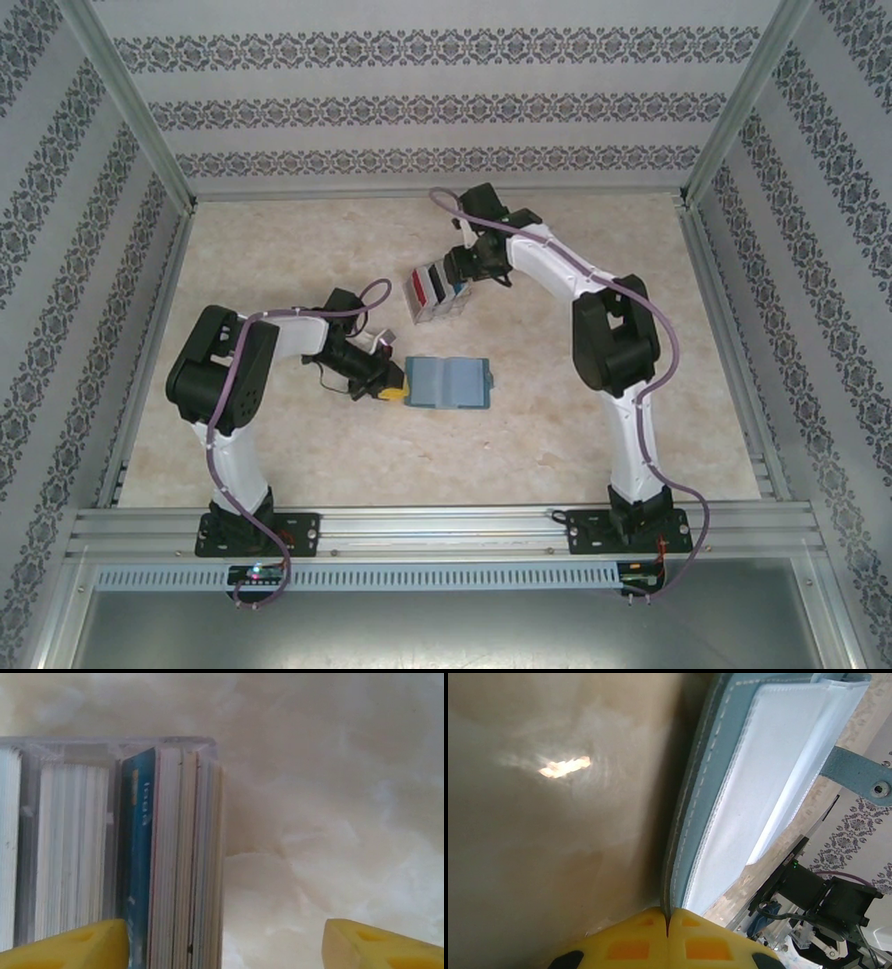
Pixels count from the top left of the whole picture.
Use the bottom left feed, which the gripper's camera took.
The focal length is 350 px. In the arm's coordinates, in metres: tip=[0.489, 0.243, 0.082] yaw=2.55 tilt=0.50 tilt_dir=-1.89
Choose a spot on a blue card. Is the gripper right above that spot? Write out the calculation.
Blue card: at (137, 880)
Where the gripper would land: (245, 885)
Offset right in the picture: about -0.026 m
Offset up in the picture: about 0.014 m
Picture right, in the arm's axes = (cos(yaw), sin(yaw)) = (cos(2.55), sin(2.55)) = (-0.830, 0.558)
Picture up, in the arm's axes = (-sin(yaw), cos(yaw)) = (-0.558, -0.830)
Move = offset right * picture right + offset up * picture up = -0.026 * (-0.830, 0.558) + 0.014 * (-0.558, -0.830) = (0.014, -0.026) m
New position = tip + move = (0.489, 0.243) + (0.014, -0.026) = (0.503, 0.217) m
Distance to move = sqrt(0.014^2 + (-0.026)^2) = 0.030 m
Lined up (within 0.02 m)? 0.030 >= 0.02, so no
